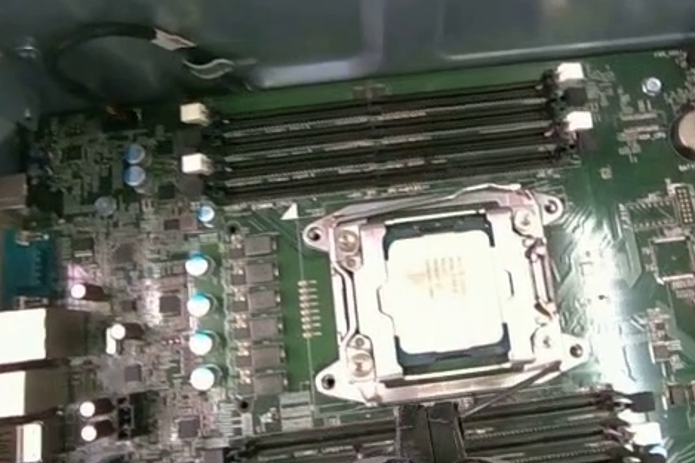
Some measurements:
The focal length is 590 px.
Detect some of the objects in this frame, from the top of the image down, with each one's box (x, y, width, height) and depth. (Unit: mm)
- black RAM slot: [203, 108, 350, 46]; 241 mm
- cylindrical capacitor: [123, 142, 24, 23]; 231 mm
- cylindrical capacitor: [123, 165, 24, 26]; 229 mm
- cylindrical capacitor: [184, 254, 28, 24]; 222 mm
- cylindrical capacitor: [70, 282, 38, 19]; 215 mm
- cylindrical capacitor: [187, 292, 26, 26]; 219 mm
- cylindrical capacitor: [108, 322, 39, 19]; 213 mm
- cylindrical capacitor: [188, 331, 28, 25]; 216 mm
- cylindrical capacitor: [190, 365, 31, 27]; 213 mm
- cylindrical capacitor: [79, 398, 37, 20]; 206 mm
- cylindrical capacitor: [80, 418, 36, 24]; 205 mm

